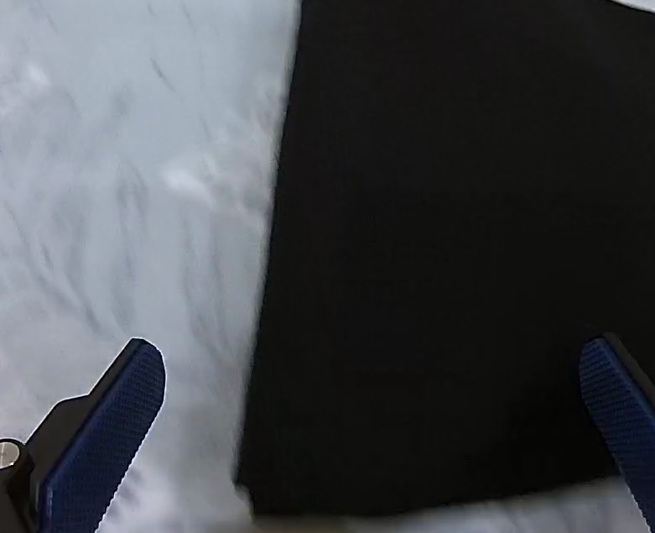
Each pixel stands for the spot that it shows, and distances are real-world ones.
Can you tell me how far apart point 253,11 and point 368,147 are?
15.7 cm

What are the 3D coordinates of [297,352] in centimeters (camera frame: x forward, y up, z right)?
(12.6, -2.1, -0.7)

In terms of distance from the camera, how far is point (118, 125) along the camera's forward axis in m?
0.21

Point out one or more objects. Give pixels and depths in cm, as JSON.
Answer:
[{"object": "black pants", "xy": [579, 206], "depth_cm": 14.1}, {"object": "bed", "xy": [34, 138], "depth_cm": 21.3}]

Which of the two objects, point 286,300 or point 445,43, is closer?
point 286,300

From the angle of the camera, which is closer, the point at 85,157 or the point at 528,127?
the point at 528,127

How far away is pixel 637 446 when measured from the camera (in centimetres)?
7.7

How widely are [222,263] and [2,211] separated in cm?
10.7

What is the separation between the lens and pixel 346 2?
18.6 cm

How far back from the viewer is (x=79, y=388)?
0.16 m

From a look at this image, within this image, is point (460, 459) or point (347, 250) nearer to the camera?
point (460, 459)

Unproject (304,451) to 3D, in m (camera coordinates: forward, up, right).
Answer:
(0.115, -0.043, -0.006)

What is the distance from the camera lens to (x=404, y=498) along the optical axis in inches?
4.45

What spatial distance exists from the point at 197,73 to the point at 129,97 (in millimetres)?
35

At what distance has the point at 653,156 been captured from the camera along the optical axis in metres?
0.15

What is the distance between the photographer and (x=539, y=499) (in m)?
0.13

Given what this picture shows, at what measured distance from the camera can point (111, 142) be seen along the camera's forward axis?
0.691 ft
